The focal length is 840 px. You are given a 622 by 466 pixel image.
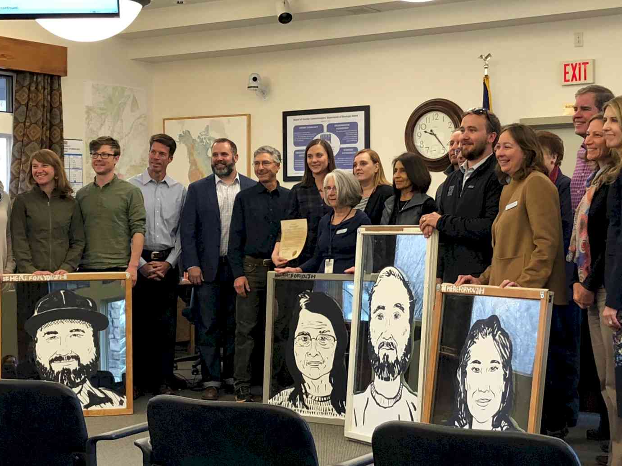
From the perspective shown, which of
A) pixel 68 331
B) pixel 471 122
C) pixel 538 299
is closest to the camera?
pixel 538 299

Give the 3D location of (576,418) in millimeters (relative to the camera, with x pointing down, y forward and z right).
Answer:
(931, 4164, 1329)

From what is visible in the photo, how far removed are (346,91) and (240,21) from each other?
1.24m

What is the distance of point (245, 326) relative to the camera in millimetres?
5266

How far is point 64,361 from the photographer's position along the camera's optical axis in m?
4.93

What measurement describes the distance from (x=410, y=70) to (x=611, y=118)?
15.6 feet

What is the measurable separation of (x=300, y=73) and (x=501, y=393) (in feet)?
18.8

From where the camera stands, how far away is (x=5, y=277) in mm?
4948

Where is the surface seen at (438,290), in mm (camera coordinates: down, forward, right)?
(255, 3702, 564)

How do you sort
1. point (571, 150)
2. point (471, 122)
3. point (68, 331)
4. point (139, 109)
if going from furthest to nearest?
1. point (139, 109)
2. point (571, 150)
3. point (68, 331)
4. point (471, 122)

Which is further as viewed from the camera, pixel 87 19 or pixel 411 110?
pixel 411 110

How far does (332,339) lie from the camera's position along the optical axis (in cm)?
456

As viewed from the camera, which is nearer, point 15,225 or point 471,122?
point 471,122

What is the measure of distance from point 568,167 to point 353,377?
12.6 ft

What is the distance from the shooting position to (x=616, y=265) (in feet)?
10.5

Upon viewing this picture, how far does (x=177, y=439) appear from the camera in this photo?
84.2 inches

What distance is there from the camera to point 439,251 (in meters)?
4.06

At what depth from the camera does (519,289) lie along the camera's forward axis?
3.34m

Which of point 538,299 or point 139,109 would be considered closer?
point 538,299

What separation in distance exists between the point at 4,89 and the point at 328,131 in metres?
3.13

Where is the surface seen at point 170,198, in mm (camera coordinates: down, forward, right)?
(-240, 5775, -964)

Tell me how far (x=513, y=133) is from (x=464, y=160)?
2.02 ft

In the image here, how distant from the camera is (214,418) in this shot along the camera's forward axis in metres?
2.05
